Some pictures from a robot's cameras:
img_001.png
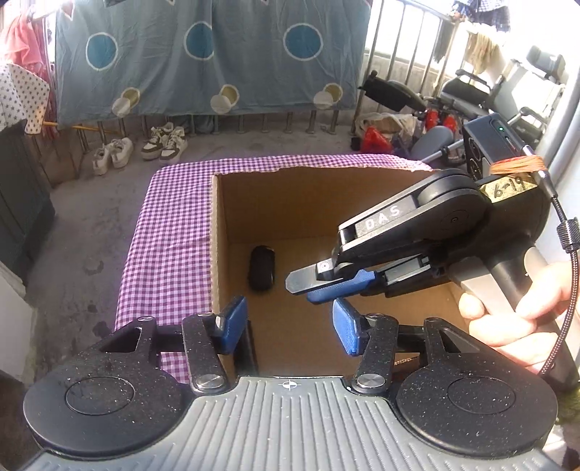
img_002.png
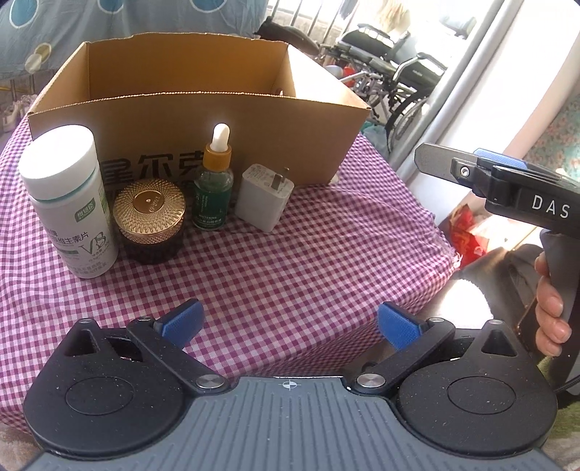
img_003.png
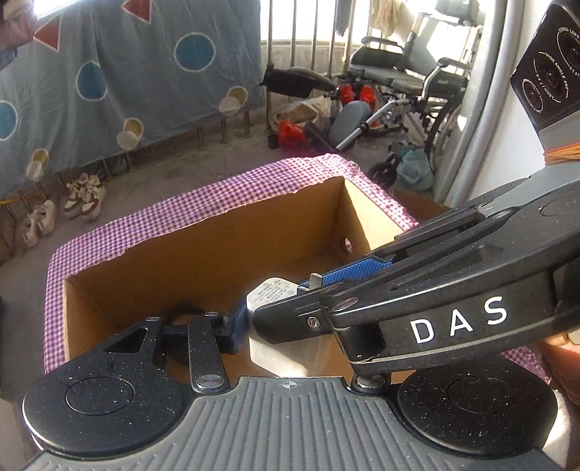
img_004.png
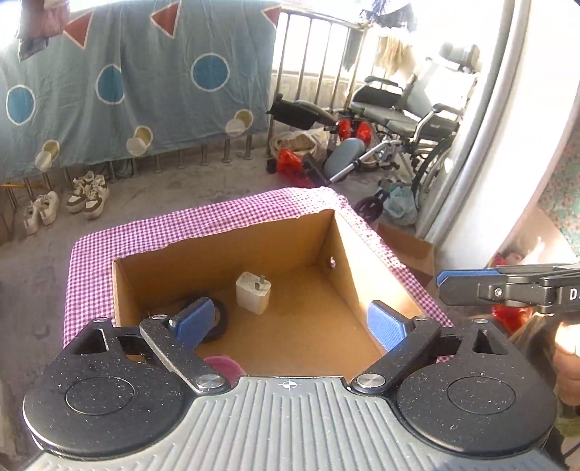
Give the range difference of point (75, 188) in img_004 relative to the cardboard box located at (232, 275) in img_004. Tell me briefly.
Roughly 704 mm farther from the camera.
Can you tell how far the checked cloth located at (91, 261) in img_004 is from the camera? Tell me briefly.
It's about 361 mm away.
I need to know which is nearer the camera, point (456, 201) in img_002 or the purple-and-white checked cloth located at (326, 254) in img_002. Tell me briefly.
The purple-and-white checked cloth located at (326, 254) in img_002 is closer to the camera.
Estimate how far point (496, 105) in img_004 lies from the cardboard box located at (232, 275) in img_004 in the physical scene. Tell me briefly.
About 1044 mm, straight-line.
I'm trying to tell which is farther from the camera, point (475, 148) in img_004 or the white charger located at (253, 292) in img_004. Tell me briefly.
I think point (475, 148) in img_004.
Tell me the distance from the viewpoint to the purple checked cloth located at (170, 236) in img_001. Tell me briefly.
331 mm.
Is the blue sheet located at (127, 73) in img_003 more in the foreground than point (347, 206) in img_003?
no
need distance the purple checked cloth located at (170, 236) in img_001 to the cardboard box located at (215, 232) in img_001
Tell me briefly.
Close to 161 mm.
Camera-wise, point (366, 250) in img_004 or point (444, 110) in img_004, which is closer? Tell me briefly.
Point (366, 250) in img_004 is in front.
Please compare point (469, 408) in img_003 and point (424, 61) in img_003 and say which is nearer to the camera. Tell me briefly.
Point (469, 408) in img_003 is closer.
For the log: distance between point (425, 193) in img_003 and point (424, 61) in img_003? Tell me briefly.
It comes to 706 mm.
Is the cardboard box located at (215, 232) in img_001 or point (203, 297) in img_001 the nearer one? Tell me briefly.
Closer: the cardboard box located at (215, 232) in img_001
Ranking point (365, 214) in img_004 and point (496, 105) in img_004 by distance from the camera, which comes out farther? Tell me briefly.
Point (365, 214) in img_004 is deeper.
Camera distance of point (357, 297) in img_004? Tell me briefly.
Point (357, 297) in img_004 sits about 356 mm away.
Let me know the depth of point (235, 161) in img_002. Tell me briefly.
That's 220 mm.
